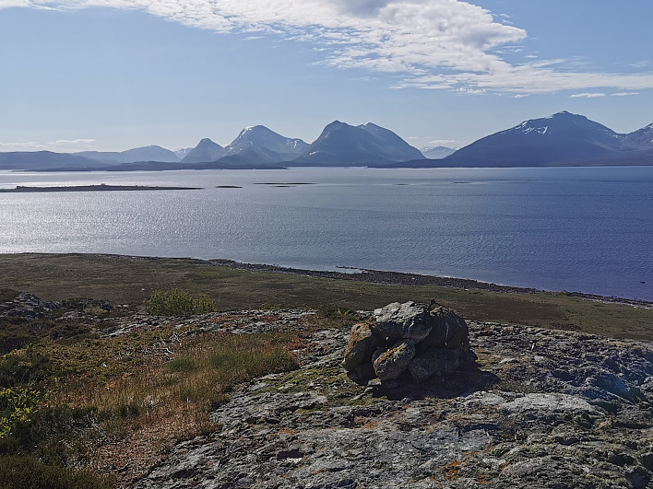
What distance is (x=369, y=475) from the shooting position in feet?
31.6

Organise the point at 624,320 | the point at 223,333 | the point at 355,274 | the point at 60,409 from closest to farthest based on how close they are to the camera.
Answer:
the point at 60,409, the point at 223,333, the point at 624,320, the point at 355,274

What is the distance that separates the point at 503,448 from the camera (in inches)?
387

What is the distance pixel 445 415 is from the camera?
1154 cm

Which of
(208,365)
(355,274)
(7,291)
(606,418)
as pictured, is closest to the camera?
(606,418)

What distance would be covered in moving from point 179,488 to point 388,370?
5.92 meters

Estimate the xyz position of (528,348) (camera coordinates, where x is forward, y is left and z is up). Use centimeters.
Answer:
(1723, -696, -358)

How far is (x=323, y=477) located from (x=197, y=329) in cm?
1889

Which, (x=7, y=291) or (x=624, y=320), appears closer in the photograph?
(x=7, y=291)

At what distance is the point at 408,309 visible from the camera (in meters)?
14.8

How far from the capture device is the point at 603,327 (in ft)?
159

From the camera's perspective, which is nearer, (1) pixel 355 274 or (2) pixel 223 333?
(2) pixel 223 333

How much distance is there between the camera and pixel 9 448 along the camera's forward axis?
473 inches

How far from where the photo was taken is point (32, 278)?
65.8 metres

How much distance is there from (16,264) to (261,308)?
207 feet

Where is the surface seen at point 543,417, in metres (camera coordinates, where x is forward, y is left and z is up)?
(10.91, -4.68, -3.74)

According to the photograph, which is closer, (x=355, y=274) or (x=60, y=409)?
(x=60, y=409)

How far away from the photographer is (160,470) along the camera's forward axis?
11.6 meters

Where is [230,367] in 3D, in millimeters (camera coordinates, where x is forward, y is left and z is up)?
(17846, 3453, -4416)

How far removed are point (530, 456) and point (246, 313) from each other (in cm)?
2374

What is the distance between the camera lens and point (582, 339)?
709 inches

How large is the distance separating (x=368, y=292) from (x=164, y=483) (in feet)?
167

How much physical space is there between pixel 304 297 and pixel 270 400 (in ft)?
140
